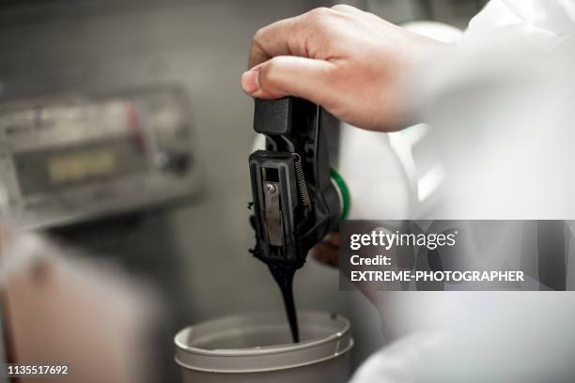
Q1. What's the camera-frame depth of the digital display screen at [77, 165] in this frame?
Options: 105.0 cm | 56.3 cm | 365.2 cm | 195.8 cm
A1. 105.0 cm

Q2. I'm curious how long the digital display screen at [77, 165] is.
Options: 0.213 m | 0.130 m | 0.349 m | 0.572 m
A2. 0.130 m

